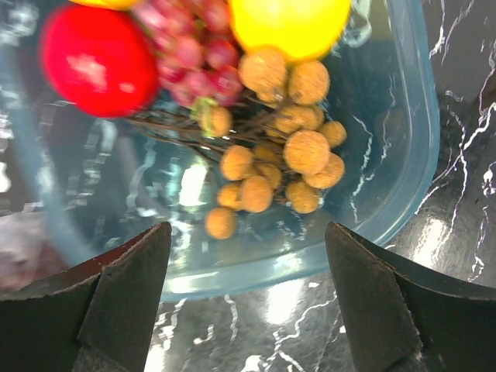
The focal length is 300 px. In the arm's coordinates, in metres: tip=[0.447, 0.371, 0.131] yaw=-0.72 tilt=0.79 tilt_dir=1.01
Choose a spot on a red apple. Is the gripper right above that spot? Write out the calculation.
Red apple: at (97, 54)
Going straight down, the gripper lands at: (260, 211)
Error right in the picture ≈ -0.100 m
Error up in the picture ≈ 0.101 m
Picture right, in the arm's axes = (cos(yaw), sin(yaw)) = (cos(-0.72), sin(-0.72)) = (0.752, -0.659)
Picture up, in the arm's axes = (-sin(yaw), cos(yaw)) = (0.659, 0.752)
Move = error right × picture right + error up × picture up = -0.100 × (0.752, -0.659) + 0.101 × (0.659, 0.752) = (-0.009, 0.142) m
Target = tip + move = (0.447, 0.371) + (-0.009, 0.142) = (0.438, 0.513) m
Length of the move = √((-0.009)² + 0.142²) = 0.142 m
Lined up (within 0.02 m)? 0.142 ≥ 0.02, so no
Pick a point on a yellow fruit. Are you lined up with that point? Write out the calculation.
Yellow fruit: at (304, 29)
Going straight down, the gripper lands at: (260, 211)
Error right in the picture ≈ 0.028 m
Error up in the picture ≈ 0.107 m
Picture right, in the arm's axes = (cos(yaw), sin(yaw)) = (cos(-0.72), sin(-0.72)) = (0.752, -0.659)
Picture up, in the arm's axes = (-sin(yaw), cos(yaw)) = (0.659, 0.752)
Move = error right × picture right + error up × picture up = 0.028 × (0.752, -0.659) + 0.107 × (0.659, 0.752) = (0.092, 0.062) m
Target = tip + move = (0.447, 0.371) + (0.092, 0.062) = (0.539, 0.433) m
Length of the move = √(0.092² + 0.062²) = 0.111 m
Lined up (within 0.02 m)? 0.111 ≥ 0.02, so no
